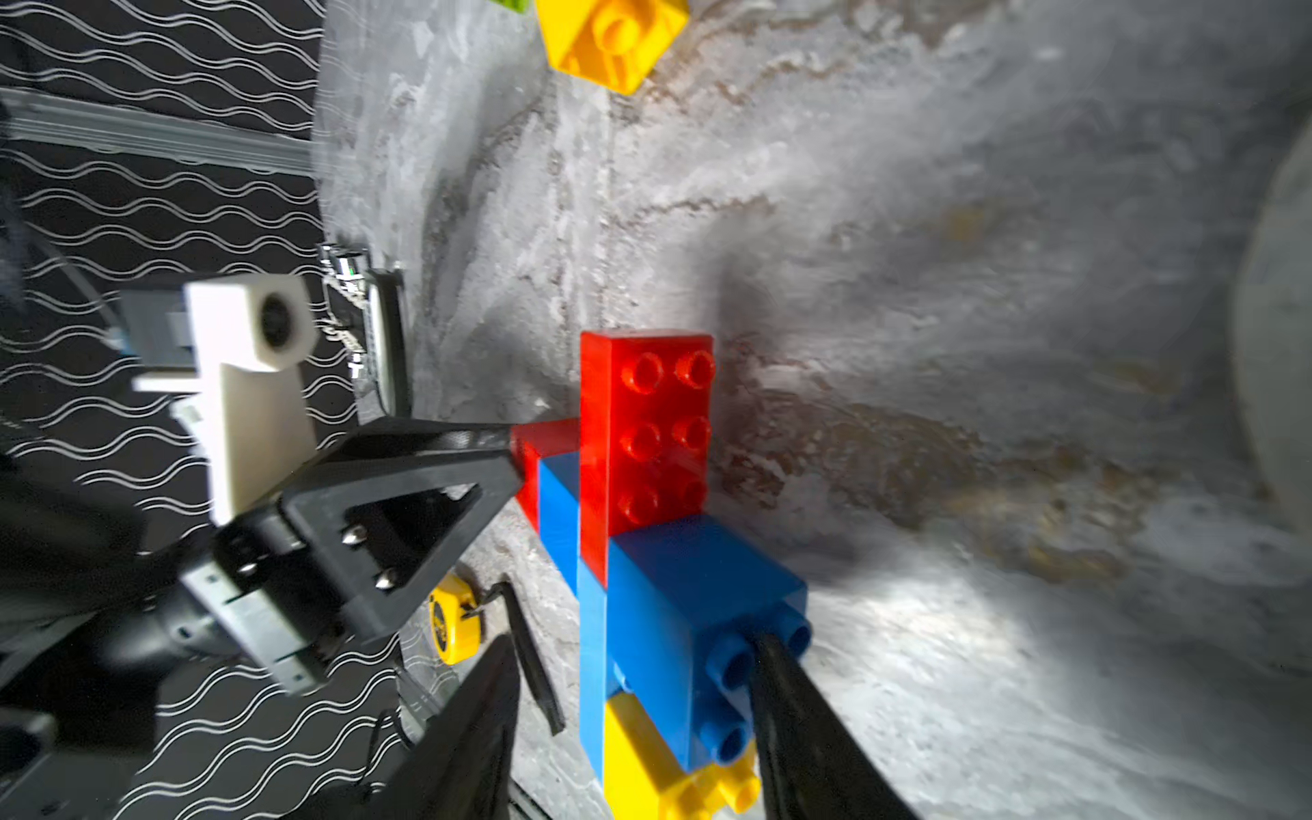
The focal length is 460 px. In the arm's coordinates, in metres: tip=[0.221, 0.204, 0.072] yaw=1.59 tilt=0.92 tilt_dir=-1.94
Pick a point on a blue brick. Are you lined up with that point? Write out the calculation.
Blue brick: pixel (680, 590)
Going straight down, the gripper lands at: (663, 649)
Offset right in the image ~ 0.000 m
Offset up in the image ~ 0.011 m
Image right, in the arm's axes = (cos(yaw), sin(yaw)) = (cos(1.59), sin(1.59)) = (-0.019, 1.000)
Image up, in the arm's axes = (-sin(yaw), cos(yaw)) = (-1.000, -0.019)
Move = offset right * image right + offset up * image up = 0.000 * (-0.019, 1.000) + 0.011 * (-1.000, -0.019) = (-0.011, 0.000) m
Target = tip + move = (0.221, 0.204) + (-0.011, 0.000) = (0.210, 0.204) m
Distance to move = sqrt((-0.011)**2 + 0.000**2) = 0.011 m
Lined up (within 0.02 m)? 0.011 < 0.02, so yes
